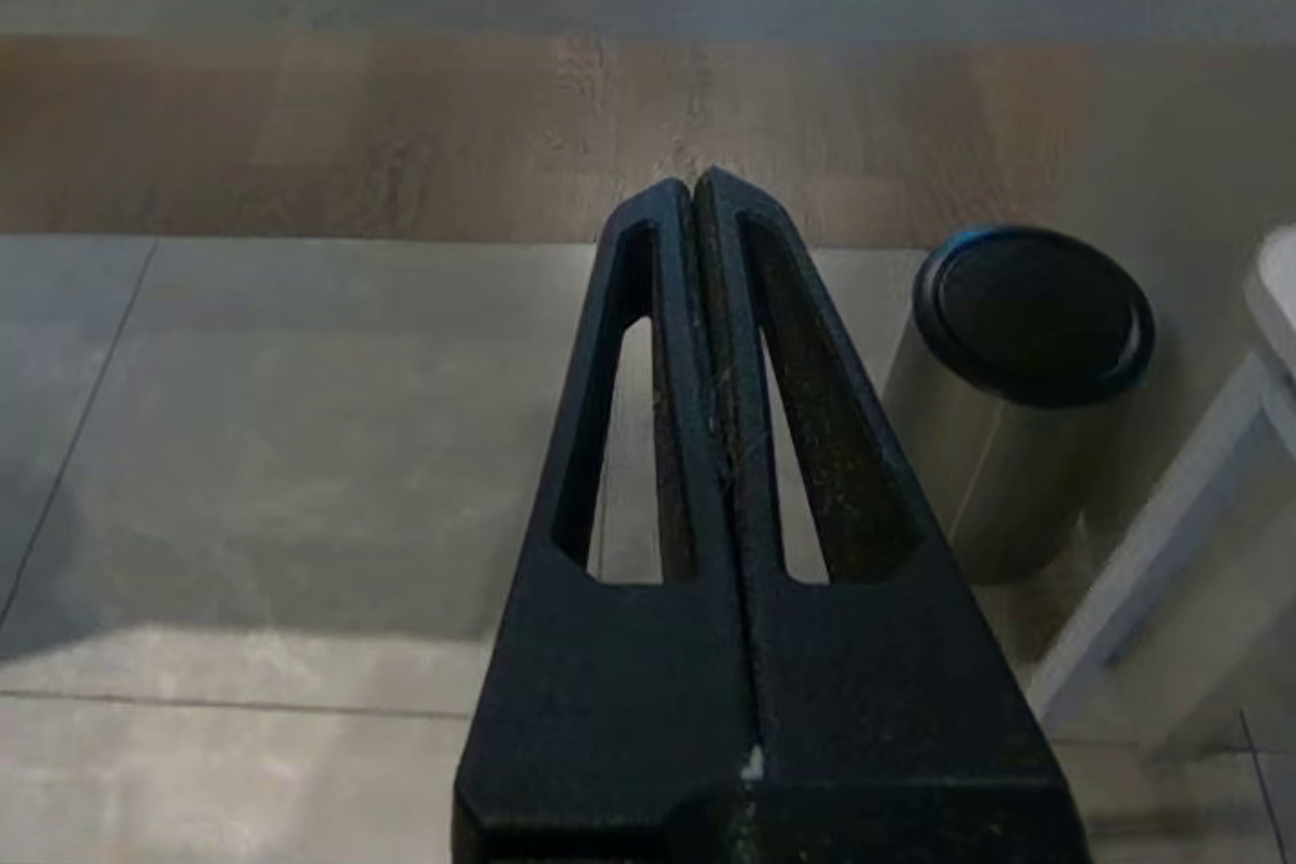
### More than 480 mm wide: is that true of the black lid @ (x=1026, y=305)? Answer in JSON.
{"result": false}

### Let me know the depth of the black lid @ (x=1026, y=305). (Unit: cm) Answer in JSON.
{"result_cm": 101.0}

